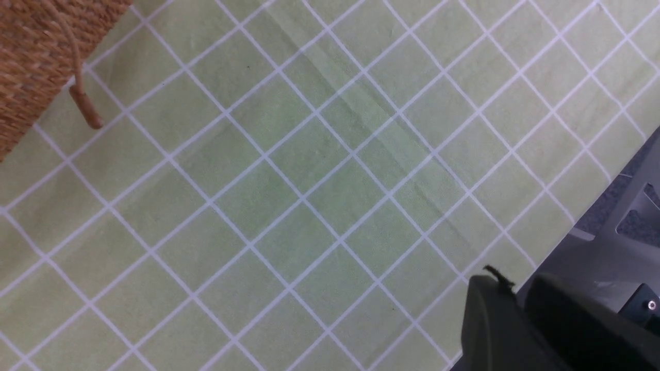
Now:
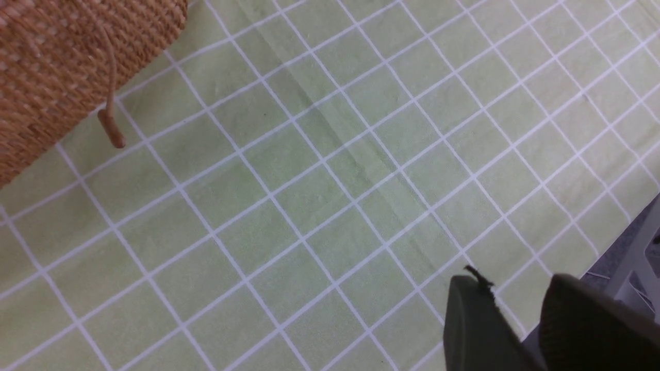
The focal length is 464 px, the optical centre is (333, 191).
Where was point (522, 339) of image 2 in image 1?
[531, 274]
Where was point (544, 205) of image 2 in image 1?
[555, 134]
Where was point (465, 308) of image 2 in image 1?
on the gripper
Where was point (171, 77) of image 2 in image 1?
[142, 36]
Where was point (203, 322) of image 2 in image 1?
[212, 290]
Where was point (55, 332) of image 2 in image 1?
[69, 315]
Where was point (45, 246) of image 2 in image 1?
[43, 233]
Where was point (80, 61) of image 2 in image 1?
[36, 38]
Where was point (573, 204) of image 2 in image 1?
[585, 129]
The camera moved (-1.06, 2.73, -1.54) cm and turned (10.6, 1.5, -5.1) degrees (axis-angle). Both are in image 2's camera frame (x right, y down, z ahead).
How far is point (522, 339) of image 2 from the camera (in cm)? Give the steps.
Match in image 1: (531, 274)
Lens distortion: small
Without the rotation = (531, 274) rotated by (-10.6, -1.5, 5.1) degrees = (515, 383)
Disparity in y = 383 - 339 = 44 px
Pixels from centre = 383 - 191 = 192 px
Depth = (focal length * move down - pixels from centre * move ahead) / disparity = (464 * 2.73 - 192 * (-1.54)) / 44 = (1266.72 - (-295.68)) / 44 = 1562.4 / 44 = 35.5 cm
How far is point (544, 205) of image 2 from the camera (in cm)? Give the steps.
Match in image 1: (555, 134)
Lens distortion: small
Without the rotation = (555, 134) rotated by (-10.6, -1.5, 5.1) degrees = (540, 239)
Disparity in y = 239 - 205 = 34 px
Pixels from centre = 239 - 191 = 48 px
Depth = (focal length * move down - pixels from centre * move ahead) / disparity = (464 * 2.73 - 48 * (-1.54)) / 34 = (1266.72 - (-73.92)) / 34 = 1340.64 / 34 = 39.4 cm
